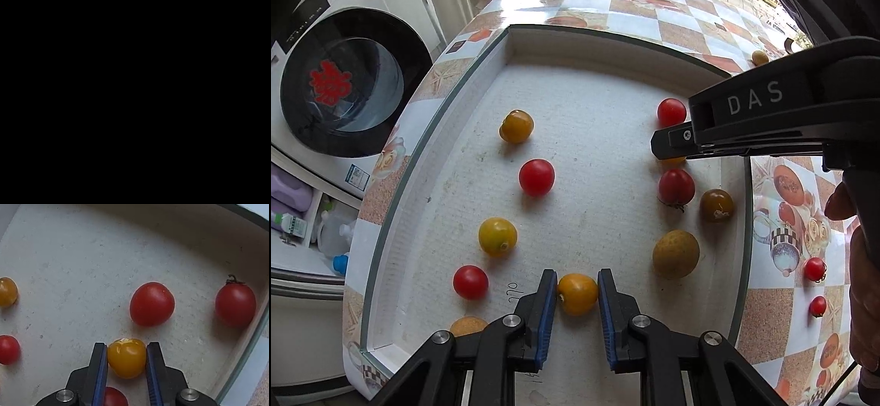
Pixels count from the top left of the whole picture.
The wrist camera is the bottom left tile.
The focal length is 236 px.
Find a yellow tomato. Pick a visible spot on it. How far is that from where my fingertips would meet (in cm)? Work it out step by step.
Where the fingertips would meet: at (126, 356), depth ~ 12.9 cm
Yellow tomato: at (127, 357), depth ~ 11.3 cm
Forward = object depth - fingertip depth = 11.3 - 12.9 = -1.6 cm
Right of the fingertips ~ 0.0 cm
Down from the fingertips ~ -0.4 cm
Straight-line distance = sqrt(forward**2 + right**2 + down**2) = sqrt((-1.6)**2 + 0.0**2 + (-0.4)**2) = 1.6 cm
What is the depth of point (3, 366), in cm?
16.5
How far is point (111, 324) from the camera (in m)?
0.14
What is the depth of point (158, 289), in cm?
11.6
